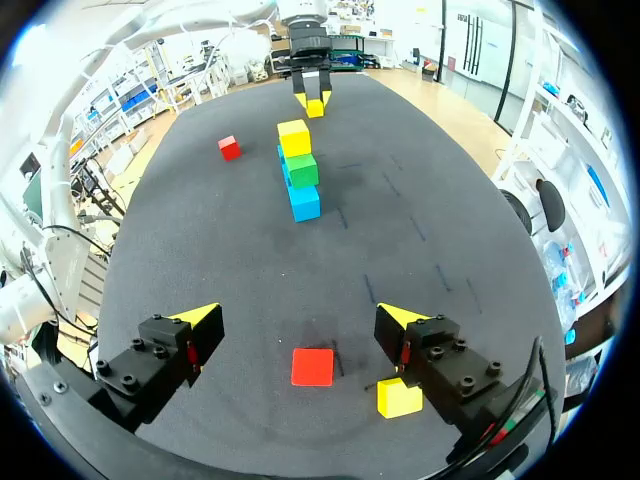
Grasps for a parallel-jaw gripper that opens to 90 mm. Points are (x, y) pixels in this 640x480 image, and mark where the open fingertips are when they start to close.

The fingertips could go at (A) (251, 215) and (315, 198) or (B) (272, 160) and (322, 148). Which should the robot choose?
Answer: B

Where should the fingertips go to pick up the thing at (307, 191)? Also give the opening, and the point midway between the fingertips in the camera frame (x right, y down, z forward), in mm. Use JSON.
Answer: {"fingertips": [[267, 165], [329, 150]], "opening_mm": 70, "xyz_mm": [-9, -82, 219]}

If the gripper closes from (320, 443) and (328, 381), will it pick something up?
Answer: No

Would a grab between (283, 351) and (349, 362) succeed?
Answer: Yes

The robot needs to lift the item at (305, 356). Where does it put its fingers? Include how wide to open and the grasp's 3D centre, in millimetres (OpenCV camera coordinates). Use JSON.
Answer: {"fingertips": [[285, 365], [344, 365]], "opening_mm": 51, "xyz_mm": [6, 112, 152]}

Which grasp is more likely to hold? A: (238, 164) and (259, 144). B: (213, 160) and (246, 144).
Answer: B

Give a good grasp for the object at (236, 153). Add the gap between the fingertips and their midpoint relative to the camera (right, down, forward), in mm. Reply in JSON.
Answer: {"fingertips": [[217, 157], [243, 146]], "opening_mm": 50, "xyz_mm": [-134, -143, 335]}

